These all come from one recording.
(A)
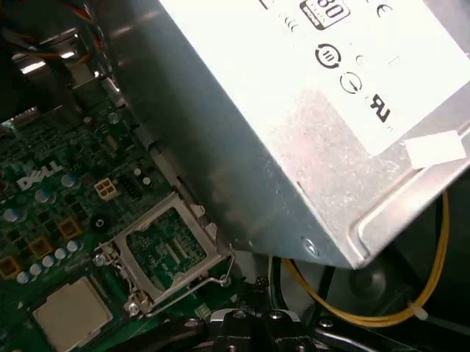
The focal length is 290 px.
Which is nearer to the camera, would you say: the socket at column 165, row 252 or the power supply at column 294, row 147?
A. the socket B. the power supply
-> B. the power supply
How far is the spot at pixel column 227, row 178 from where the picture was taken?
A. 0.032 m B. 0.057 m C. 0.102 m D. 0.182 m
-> C. 0.102 m
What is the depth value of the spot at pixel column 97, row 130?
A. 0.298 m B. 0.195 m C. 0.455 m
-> B. 0.195 m
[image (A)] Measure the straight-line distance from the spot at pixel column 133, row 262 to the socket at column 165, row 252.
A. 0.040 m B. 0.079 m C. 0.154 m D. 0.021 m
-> D. 0.021 m
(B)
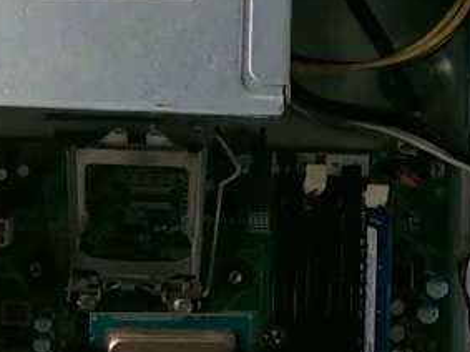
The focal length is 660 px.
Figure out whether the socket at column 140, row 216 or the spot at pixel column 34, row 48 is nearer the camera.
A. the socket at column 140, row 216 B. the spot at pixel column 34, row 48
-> B. the spot at pixel column 34, row 48
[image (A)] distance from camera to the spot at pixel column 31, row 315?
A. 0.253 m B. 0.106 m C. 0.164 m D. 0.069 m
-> C. 0.164 m
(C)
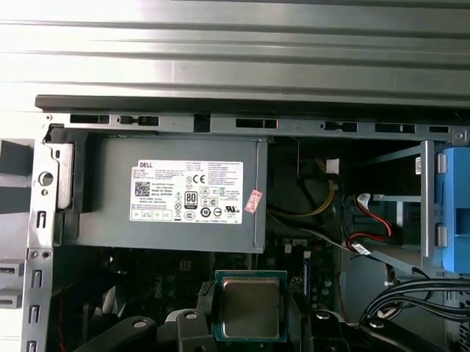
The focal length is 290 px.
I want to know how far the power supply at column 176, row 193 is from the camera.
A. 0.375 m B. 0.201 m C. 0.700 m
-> B. 0.201 m
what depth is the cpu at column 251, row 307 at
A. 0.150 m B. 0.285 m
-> A. 0.150 m
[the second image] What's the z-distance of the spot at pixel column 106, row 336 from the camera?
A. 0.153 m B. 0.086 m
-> A. 0.153 m
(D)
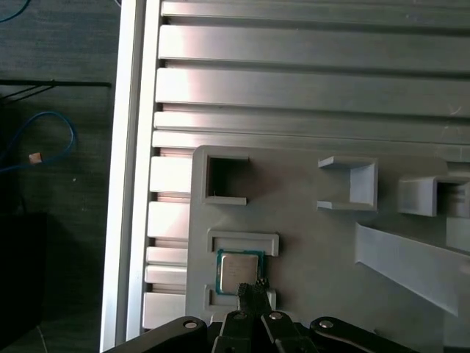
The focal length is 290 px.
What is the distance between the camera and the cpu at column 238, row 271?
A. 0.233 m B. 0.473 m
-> A. 0.233 m
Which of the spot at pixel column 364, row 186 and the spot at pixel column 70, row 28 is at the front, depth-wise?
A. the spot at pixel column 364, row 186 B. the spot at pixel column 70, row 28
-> A. the spot at pixel column 364, row 186
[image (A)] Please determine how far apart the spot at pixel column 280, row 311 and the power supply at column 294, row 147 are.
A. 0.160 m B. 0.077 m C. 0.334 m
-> B. 0.077 m
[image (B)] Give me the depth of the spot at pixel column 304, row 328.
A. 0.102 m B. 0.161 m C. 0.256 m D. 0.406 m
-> C. 0.256 m
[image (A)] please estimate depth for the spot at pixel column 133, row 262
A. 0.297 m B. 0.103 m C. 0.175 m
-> C. 0.175 m
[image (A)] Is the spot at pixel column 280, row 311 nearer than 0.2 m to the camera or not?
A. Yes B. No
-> A. Yes
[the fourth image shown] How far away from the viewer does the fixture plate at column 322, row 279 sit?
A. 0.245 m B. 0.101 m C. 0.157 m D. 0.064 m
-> A. 0.245 m
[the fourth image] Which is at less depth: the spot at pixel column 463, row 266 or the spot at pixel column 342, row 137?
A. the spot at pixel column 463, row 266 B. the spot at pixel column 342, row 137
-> A. the spot at pixel column 463, row 266
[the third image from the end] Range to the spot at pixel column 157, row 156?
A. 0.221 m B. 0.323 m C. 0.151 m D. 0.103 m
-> A. 0.221 m
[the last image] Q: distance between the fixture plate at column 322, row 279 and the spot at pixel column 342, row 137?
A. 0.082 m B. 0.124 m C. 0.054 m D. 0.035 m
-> B. 0.124 m
